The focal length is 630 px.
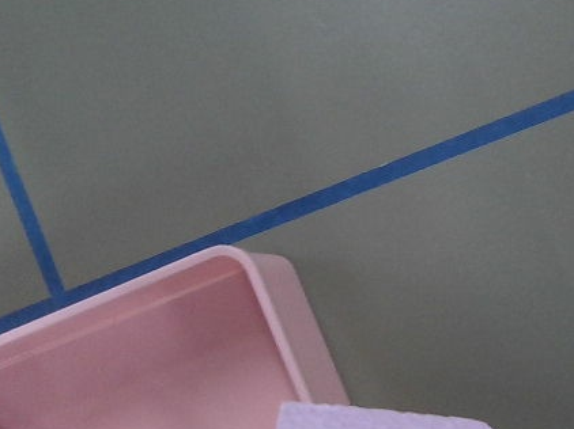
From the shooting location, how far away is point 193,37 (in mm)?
356

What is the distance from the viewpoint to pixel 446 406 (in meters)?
0.33

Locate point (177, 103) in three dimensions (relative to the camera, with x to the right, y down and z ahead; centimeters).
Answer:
(-6.1, -6.2, 35.9)

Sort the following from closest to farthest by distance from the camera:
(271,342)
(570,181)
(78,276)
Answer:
(570,181), (271,342), (78,276)

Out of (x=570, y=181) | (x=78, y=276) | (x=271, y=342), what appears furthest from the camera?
(x=78, y=276)

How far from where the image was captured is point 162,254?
36.3 centimetres

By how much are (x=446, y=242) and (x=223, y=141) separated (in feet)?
0.44

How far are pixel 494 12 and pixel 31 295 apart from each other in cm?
30.6

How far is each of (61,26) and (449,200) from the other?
242 mm

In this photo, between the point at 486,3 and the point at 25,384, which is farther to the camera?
the point at 25,384

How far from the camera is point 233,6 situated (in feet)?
1.15

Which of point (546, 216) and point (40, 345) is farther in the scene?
point (40, 345)

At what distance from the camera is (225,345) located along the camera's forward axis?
1.156 feet

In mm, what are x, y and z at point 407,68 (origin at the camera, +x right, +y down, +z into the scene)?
(64, -78, 330)

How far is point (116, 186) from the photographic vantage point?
0.37m

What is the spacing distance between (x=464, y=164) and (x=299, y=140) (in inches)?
3.53

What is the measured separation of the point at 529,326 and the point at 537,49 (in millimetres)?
145

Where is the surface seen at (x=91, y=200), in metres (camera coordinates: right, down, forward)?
(-0.112, -0.008, 0.372)

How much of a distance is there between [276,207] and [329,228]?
0.104ft

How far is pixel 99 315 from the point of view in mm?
365

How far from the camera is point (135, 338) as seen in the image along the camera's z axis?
364mm

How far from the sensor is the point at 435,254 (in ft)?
1.08

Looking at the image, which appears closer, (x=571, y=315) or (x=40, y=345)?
(x=571, y=315)
